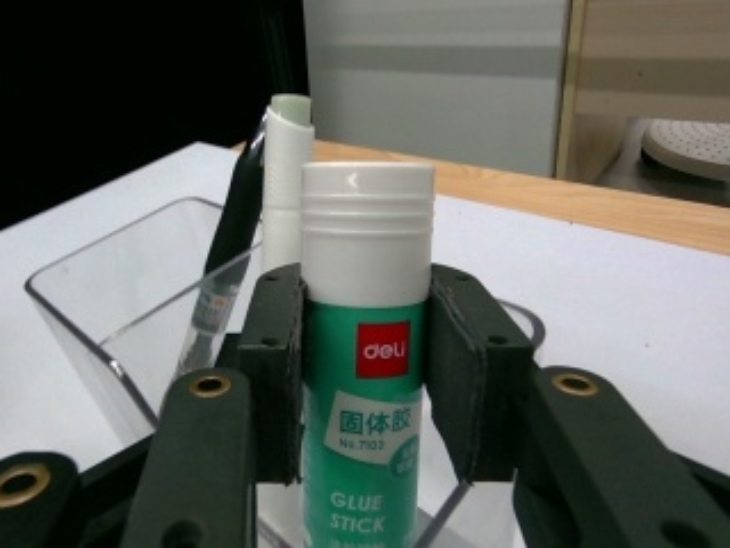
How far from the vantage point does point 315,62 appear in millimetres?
1622

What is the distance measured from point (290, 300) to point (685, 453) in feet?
0.556

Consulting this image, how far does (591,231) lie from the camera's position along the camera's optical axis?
12.13 inches

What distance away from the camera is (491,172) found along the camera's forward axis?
44.1 centimetres

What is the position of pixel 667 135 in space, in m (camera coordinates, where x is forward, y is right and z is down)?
(1.629, 0.938, -0.432)

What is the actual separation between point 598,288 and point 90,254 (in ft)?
0.773

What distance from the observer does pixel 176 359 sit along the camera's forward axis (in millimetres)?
141

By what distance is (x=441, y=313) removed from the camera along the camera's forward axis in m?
0.090

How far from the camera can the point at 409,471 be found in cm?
9.5

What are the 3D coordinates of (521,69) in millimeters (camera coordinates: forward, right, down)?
(1291, 392, -518)

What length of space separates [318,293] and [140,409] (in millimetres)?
48

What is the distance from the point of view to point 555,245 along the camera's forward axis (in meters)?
0.300

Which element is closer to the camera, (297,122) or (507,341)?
(507,341)

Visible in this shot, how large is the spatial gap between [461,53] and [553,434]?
144.5cm

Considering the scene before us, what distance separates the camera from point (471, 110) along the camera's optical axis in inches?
55.66

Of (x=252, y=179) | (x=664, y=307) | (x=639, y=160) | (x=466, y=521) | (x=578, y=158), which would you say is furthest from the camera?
(x=639, y=160)

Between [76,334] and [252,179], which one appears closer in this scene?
[76,334]

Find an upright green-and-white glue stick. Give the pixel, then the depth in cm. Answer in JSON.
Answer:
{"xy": [366, 343], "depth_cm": 8.9}
